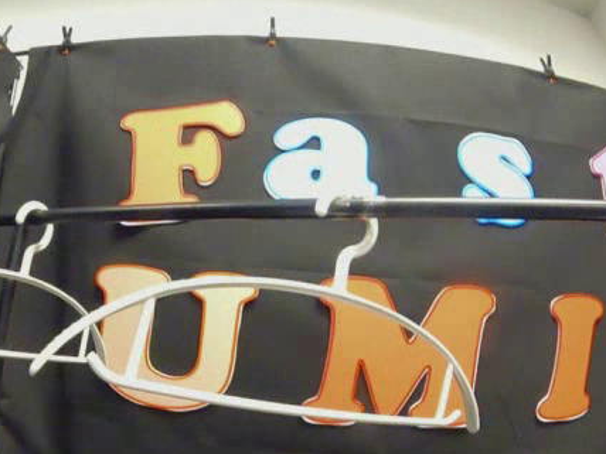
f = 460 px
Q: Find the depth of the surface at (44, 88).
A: Approx. 36.8 inches.
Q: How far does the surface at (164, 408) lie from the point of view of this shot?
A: Approx. 28.0 inches.
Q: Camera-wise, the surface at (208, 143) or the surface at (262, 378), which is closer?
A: The surface at (262, 378).
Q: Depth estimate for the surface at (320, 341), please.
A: Approx. 29.5 inches.
